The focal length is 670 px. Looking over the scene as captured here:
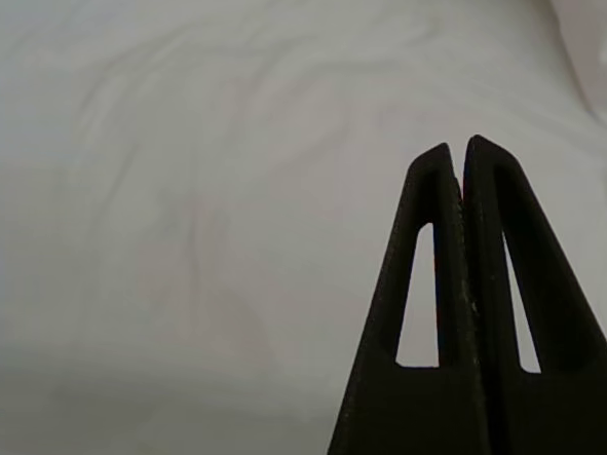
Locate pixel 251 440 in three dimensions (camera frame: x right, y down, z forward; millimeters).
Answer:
(-26, 110, 363)

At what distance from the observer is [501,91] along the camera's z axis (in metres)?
0.391

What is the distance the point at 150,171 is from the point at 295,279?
0.277ft

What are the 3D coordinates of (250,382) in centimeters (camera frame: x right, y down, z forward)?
(-2.3, 7.1, 31.9)

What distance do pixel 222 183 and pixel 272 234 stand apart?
3.5cm

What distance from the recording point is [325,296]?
1.051 ft

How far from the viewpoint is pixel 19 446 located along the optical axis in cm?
40.8

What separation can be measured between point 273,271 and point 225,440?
0.105 meters

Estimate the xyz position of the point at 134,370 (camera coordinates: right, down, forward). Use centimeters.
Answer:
(-7.3, 6.3, 31.4)

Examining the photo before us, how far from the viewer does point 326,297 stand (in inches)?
12.63

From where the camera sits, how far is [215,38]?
0.369 metres

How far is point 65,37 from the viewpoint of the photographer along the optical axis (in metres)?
0.352

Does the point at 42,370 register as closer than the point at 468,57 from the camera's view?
Yes

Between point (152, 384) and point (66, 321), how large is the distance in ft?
0.153

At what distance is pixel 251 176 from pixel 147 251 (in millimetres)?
59

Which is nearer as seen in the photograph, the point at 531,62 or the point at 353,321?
the point at 353,321

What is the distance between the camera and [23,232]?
1.017 feet

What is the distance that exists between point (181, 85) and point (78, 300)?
0.381 ft

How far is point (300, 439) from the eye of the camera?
0.357 m

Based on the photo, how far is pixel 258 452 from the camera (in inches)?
14.91
